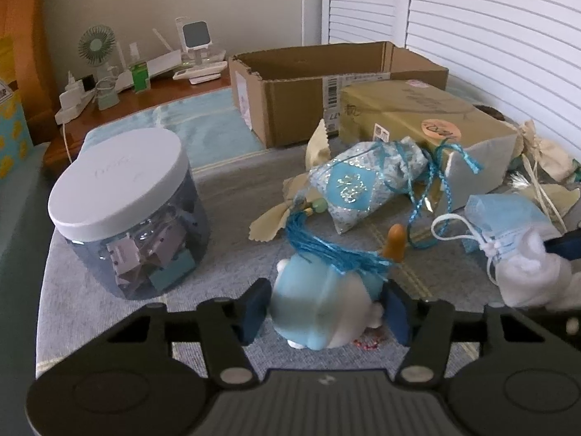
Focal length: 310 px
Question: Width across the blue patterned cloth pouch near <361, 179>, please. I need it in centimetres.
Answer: About 4.1 centimetres across.

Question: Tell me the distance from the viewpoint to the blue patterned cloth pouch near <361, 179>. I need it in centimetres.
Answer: 18.7 centimetres or so.

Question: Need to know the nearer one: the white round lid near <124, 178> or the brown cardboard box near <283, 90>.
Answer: The white round lid is closest.

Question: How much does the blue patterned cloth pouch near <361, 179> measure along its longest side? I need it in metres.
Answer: It's about 0.068 metres long.

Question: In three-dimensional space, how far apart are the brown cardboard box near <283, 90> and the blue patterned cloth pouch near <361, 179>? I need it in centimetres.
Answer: I'd say 11.6 centimetres.

